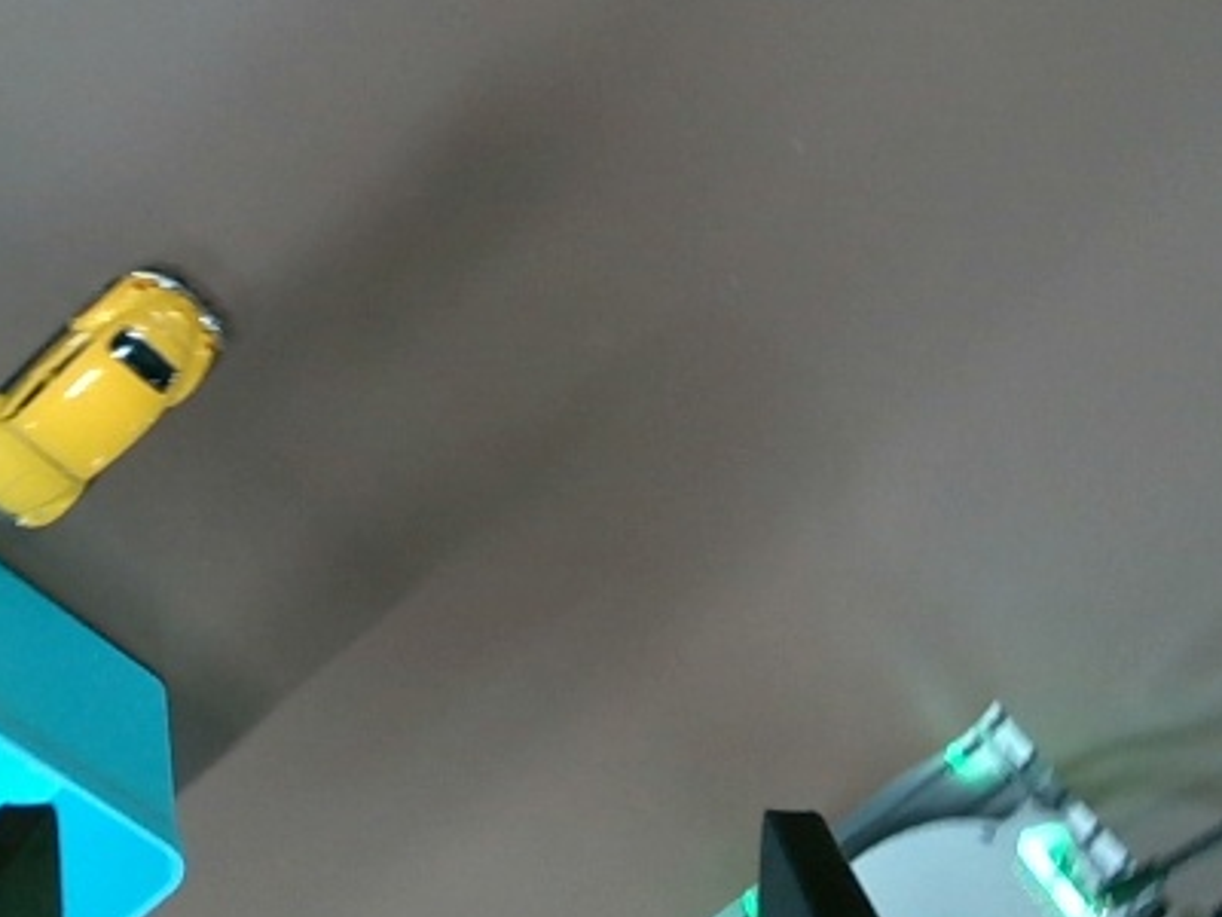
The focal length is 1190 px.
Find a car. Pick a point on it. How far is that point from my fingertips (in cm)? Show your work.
Where the fingertips would meet: at (414, 830), depth ≈ 16.4 cm
Car: at (87, 398), depth ≈ 40.8 cm
Forward = object depth − fingertip depth = 40.8 − 16.4 = 24.4 cm
Right of the fingertips ≈ -12.8 cm
Down from the fingertips ≈ -5.7 cm
Distance = √(forward² + right² + down²) = √(24.4² + (-12.8)² + (-5.7)²) = 28.1 cm
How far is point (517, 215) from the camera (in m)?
0.444
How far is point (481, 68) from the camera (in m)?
0.420
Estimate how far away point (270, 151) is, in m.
0.416
